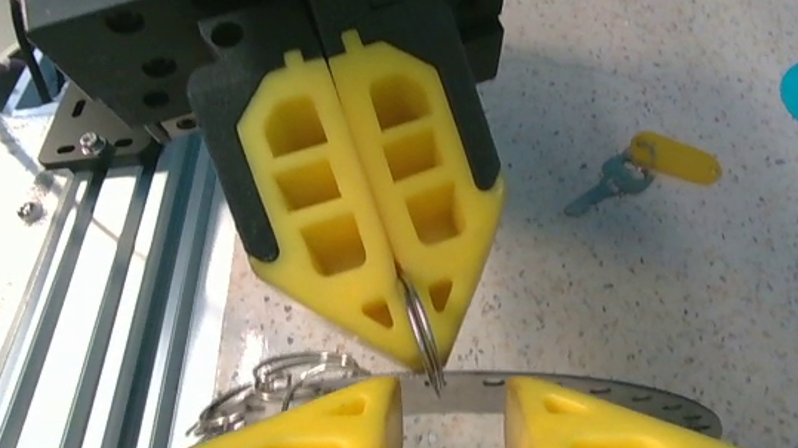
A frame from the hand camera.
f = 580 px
Input: Please report the distance between the lens and the key at pixel <650, 164>. I need it in cm.
Output: 31.4 cm.
Input: gripper axis vs the key at pixel <650, 164>: inside 5 cm?
Output: No.
